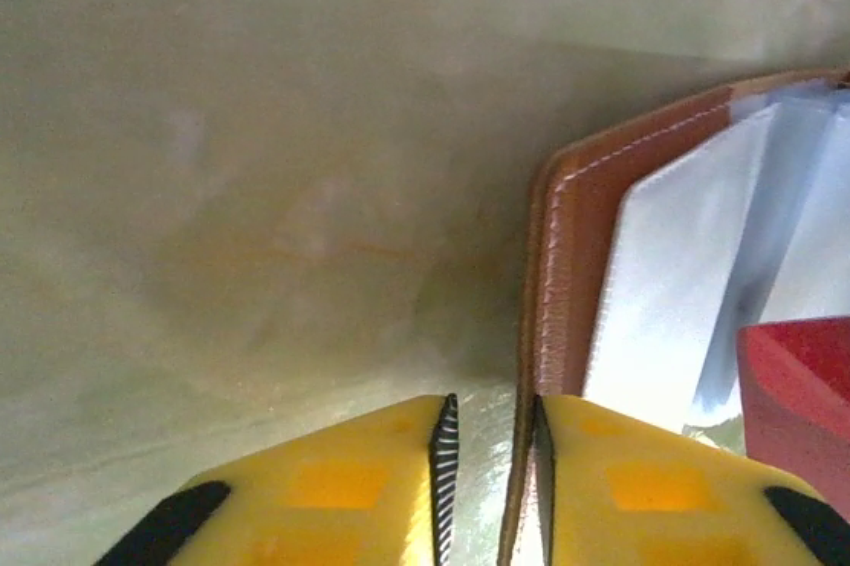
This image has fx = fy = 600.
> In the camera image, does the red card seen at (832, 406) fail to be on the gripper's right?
no
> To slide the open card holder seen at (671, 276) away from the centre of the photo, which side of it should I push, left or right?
left
